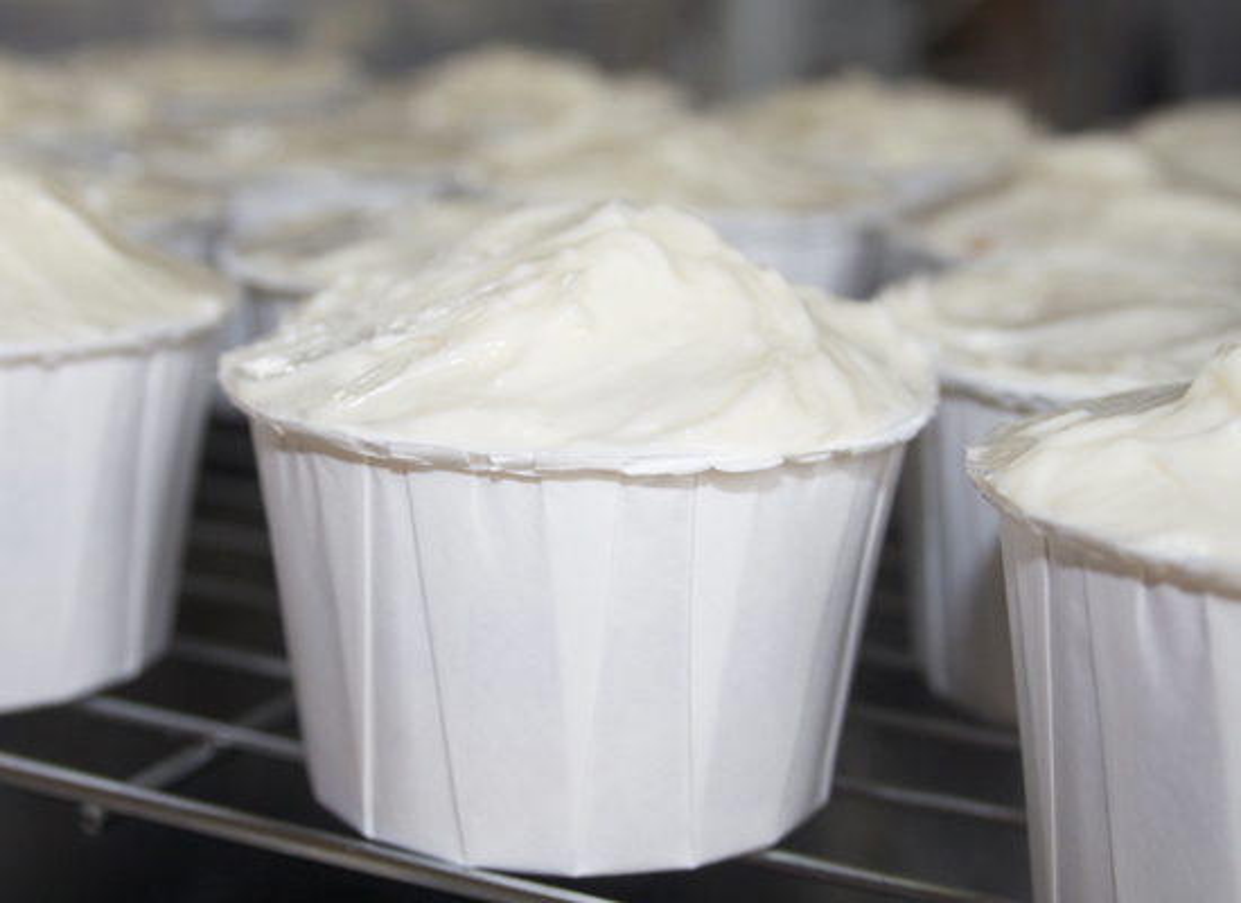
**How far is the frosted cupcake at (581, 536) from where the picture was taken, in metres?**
0.210 m

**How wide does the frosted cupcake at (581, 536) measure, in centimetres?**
6.8 cm

